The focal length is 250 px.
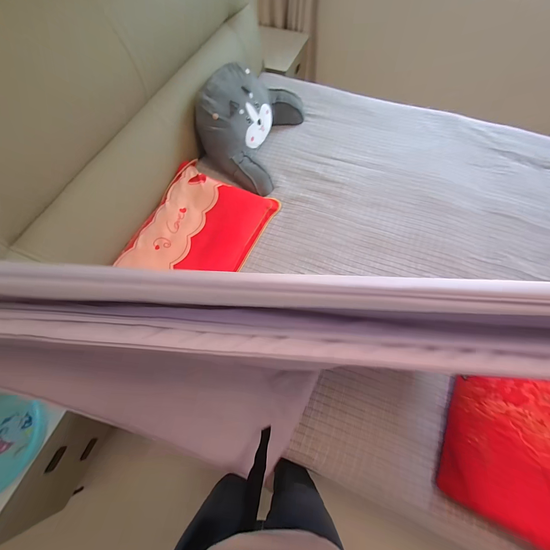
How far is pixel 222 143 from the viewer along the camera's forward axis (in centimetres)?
110.8

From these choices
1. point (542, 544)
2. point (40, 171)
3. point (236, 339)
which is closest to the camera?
point (236, 339)

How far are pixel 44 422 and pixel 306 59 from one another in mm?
2705

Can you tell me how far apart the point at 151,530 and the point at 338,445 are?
61.3 cm

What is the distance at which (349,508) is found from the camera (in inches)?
32.14

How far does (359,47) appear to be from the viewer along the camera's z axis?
6.736ft

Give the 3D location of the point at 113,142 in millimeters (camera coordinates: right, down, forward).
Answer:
(-592, -484, 933)

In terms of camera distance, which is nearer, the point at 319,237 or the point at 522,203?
the point at 319,237

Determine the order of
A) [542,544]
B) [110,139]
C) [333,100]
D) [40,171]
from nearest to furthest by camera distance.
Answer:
[542,544] → [40,171] → [110,139] → [333,100]

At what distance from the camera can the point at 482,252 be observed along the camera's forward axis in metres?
1.062

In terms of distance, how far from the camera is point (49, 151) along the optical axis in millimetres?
782

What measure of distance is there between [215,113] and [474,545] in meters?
1.612

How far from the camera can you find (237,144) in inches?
44.47

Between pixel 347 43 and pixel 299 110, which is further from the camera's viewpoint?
pixel 347 43

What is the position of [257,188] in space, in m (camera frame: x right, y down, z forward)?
(-0.077, -0.390, 1.154)

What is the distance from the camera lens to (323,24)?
6.278ft

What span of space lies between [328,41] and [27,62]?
2.140m

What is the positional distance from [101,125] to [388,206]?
1.147 m

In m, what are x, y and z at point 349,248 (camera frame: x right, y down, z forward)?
(0.311, -0.110, 1.056)

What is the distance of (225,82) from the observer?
1.084 meters

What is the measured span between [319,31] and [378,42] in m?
0.486

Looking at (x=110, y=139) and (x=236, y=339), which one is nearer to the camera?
(x=236, y=339)

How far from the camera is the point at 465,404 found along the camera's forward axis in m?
0.751
